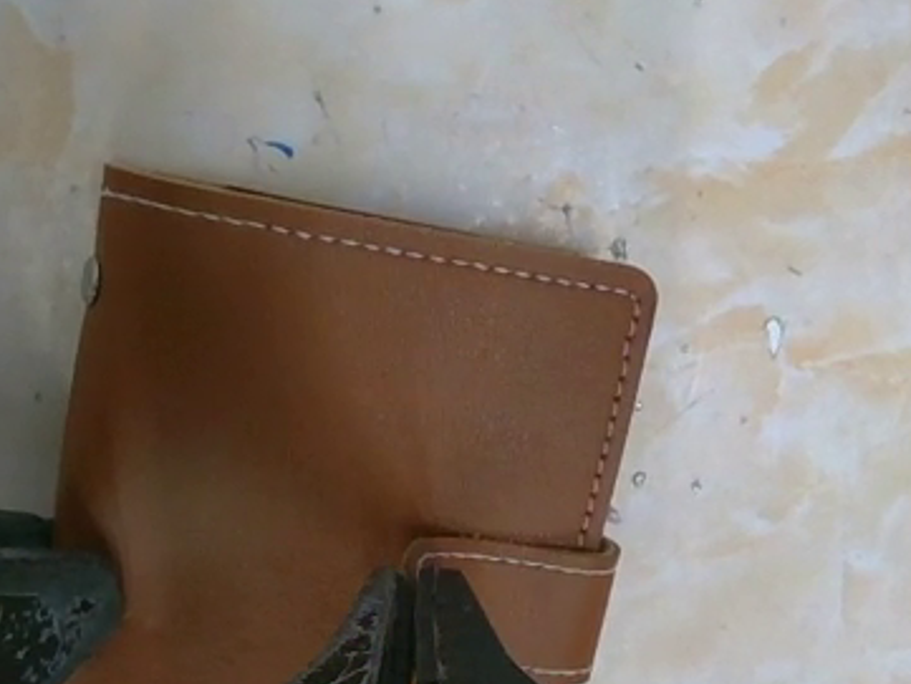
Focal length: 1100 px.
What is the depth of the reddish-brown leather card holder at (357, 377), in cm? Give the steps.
True span ≈ 8.5 cm
Edges: (61, 476), (617, 559)
Apparent span = √((617 − 61)² + (559 − 476)²) = 562 px
Depth = focal length × true span / apparent span = 1100 × 8.5 / 562 = 16.6 cm
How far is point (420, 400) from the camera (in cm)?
15.8
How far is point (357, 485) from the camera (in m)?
0.160
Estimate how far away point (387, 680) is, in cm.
10.3
